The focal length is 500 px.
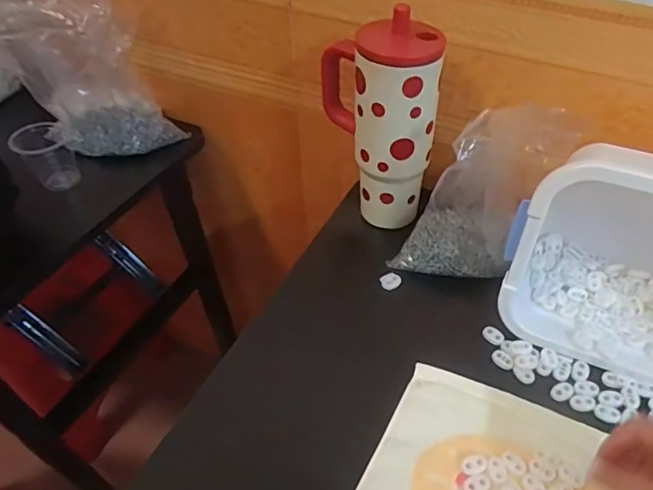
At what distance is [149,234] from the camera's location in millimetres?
974

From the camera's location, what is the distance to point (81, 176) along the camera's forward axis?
74.6 centimetres

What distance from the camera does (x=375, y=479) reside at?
39.0 centimetres

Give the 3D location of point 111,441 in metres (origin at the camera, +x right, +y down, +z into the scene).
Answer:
(-0.513, 0.477, 1.244)

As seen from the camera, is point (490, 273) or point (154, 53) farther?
point (154, 53)

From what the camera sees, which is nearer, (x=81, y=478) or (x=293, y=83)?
(x=293, y=83)

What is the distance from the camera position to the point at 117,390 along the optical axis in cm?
122.5

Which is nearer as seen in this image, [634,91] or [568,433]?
[568,433]

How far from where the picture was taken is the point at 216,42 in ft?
2.41

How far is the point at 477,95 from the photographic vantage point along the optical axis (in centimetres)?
54.9

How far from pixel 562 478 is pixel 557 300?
18.5 cm

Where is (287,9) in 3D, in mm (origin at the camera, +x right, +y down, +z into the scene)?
(-42, -274, 620)

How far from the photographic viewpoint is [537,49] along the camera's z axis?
503mm

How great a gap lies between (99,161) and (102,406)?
2.284 ft

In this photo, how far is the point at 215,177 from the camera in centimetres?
93.1

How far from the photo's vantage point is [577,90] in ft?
1.66

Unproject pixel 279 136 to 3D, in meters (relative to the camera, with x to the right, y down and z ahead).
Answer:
(-0.065, -0.160, 0.776)

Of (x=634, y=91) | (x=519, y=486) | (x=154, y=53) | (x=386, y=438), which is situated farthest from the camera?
(x=154, y=53)

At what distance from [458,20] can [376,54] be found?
0.13 metres

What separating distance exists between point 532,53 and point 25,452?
1.66 m

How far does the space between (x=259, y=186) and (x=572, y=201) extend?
0.49m

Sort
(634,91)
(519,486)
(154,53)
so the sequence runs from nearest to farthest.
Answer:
(519,486), (634,91), (154,53)

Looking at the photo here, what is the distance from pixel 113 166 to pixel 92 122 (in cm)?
6.5
